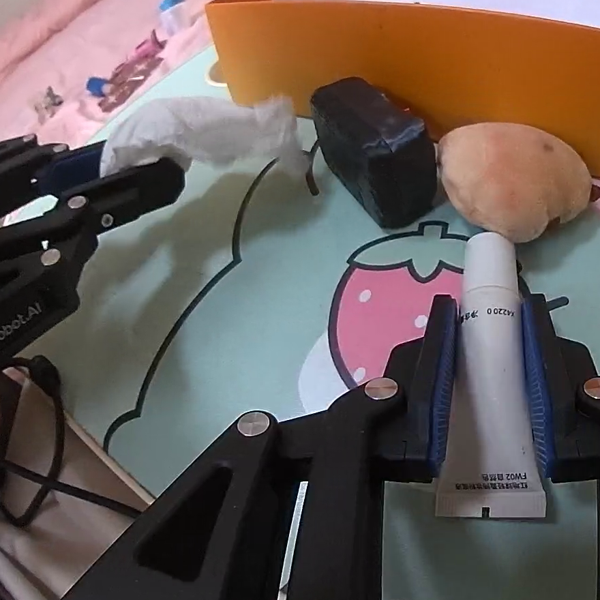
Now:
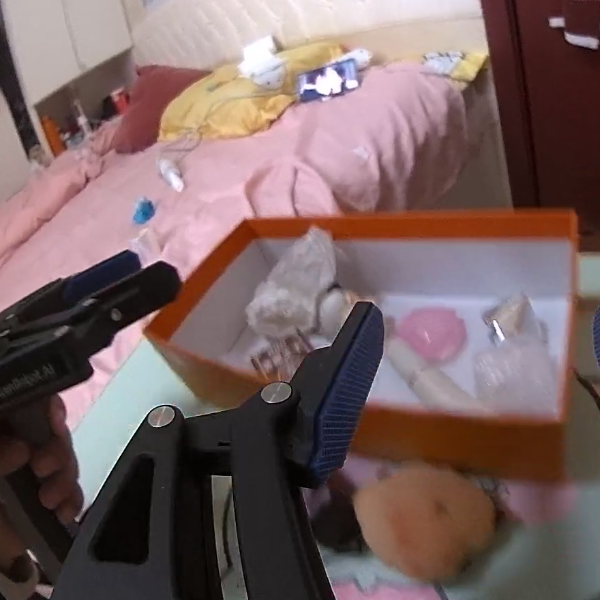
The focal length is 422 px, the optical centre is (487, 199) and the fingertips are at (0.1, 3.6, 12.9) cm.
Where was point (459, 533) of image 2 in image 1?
[563, 178]
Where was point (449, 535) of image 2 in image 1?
[553, 174]
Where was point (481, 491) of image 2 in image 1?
[579, 161]
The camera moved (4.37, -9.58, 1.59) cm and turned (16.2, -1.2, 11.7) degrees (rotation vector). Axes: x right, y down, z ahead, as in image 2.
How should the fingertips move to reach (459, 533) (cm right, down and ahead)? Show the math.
Same point in image 1: (563, 178)
Lens distortion: too large to triangulate
Estimated depth ~ 12.3 cm
Right of the camera ~ -1.1 cm
Down from the camera ~ 12.7 cm
Offset = (right, down, depth) - fingertips = (-1.1, 12.7, 12.3) - (0.1, 3.6, 12.9) = (-1.2, 9.1, -0.6) cm
Is that point where the fingertips would close? no
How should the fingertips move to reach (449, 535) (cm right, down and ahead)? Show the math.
Same point in image 1: (553, 174)
Lens distortion: too large to triangulate
Estimated depth ~ 12.1 cm
Right of the camera ~ -1.4 cm
Down from the camera ~ 12.6 cm
Offset = (right, down, depth) - fingertips = (-1.4, 12.6, 12.1) - (0.1, 3.6, 12.9) = (-1.5, 9.0, -0.8) cm
Is that point where the fingertips would close? no
